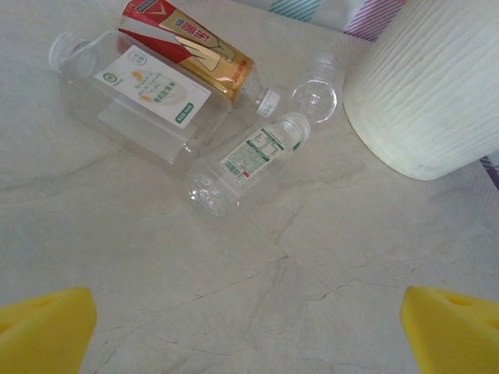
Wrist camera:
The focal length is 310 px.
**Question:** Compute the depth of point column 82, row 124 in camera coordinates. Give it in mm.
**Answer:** ~287 millimetres

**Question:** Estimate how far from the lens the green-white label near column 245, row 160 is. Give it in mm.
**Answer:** ~265 millimetres

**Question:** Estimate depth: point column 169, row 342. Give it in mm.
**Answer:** ~230 millimetres

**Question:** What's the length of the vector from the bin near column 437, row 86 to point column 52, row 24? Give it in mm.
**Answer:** ~432 millimetres

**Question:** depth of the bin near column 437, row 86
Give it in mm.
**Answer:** ~345 millimetres

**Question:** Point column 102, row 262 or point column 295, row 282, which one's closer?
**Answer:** point column 102, row 262

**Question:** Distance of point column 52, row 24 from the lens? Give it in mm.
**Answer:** ~327 millimetres

